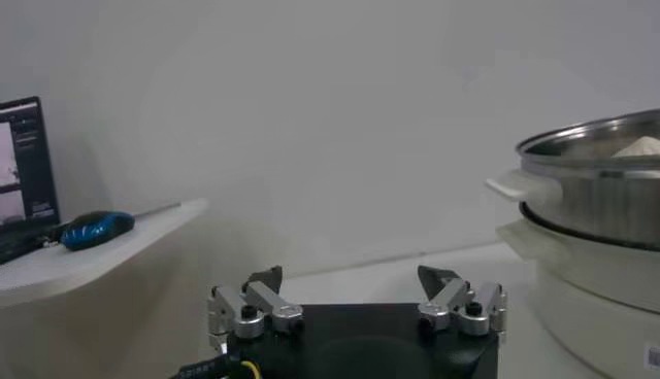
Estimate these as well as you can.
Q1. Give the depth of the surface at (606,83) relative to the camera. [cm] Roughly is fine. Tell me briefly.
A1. About 59 cm from the camera.

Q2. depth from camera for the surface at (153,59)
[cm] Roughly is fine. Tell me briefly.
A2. 63 cm from the camera.

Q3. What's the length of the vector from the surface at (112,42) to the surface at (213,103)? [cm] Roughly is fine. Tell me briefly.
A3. Roughly 22 cm in a straight line.

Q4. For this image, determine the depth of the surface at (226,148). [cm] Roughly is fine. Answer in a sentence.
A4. It's 66 cm away.

